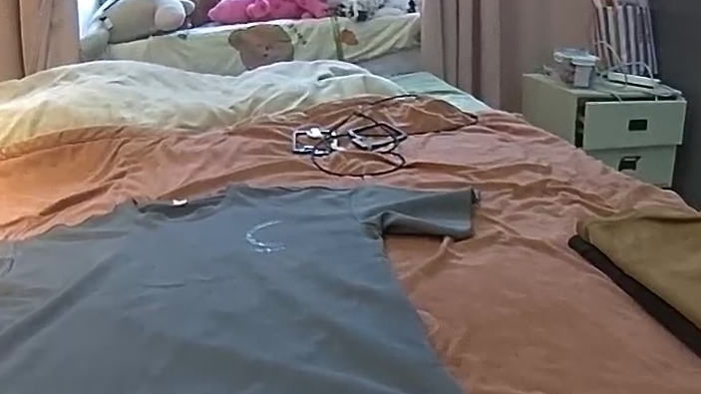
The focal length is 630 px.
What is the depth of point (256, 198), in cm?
96.3
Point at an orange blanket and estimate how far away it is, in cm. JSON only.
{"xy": [586, 388], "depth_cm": 51.9}
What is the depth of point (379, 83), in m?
1.406
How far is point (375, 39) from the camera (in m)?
1.973
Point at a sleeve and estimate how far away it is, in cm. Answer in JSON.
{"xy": [382, 208], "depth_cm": 88.5}
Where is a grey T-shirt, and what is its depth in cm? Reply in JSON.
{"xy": [243, 334], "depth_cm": 59.1}
